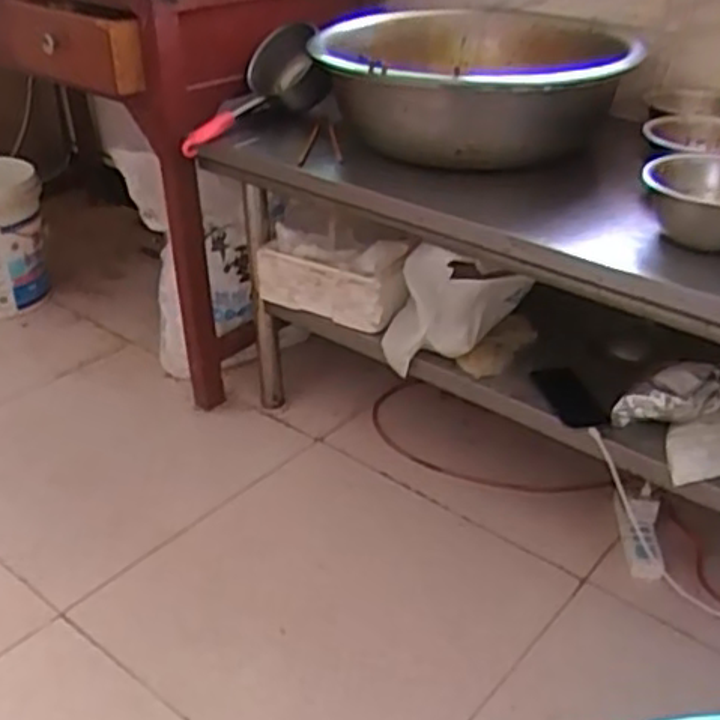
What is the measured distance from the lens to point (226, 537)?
1532mm

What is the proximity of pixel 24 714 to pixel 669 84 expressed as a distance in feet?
4.547

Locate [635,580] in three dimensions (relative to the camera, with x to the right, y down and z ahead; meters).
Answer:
(0.449, 0.360, 1.382)

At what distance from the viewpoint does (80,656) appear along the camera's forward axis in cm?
129.9

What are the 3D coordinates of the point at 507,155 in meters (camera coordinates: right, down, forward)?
(0.217, -0.301, 1.251)

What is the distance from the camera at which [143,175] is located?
160.2 cm

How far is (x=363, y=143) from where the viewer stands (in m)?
1.382

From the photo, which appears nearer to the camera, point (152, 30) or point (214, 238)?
point (152, 30)

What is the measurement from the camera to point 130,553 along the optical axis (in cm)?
149.7

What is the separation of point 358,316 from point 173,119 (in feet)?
1.511

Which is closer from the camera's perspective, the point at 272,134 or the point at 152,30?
the point at 152,30

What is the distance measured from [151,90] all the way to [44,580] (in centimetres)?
83.7

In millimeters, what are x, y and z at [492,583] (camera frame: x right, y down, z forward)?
(221, 375, 1422)

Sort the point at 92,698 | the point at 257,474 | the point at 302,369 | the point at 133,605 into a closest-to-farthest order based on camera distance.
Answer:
the point at 92,698, the point at 133,605, the point at 257,474, the point at 302,369

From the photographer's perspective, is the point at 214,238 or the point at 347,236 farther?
the point at 214,238

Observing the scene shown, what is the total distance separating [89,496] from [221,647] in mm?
497

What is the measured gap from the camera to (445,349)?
4.595 feet

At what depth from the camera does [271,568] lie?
4.874 feet

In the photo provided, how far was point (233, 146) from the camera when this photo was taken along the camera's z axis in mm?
1348

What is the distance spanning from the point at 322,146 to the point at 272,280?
10.63 inches

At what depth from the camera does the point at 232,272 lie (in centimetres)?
178.5

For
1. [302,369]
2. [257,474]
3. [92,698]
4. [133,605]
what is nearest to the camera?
[92,698]

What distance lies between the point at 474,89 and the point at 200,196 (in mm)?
660
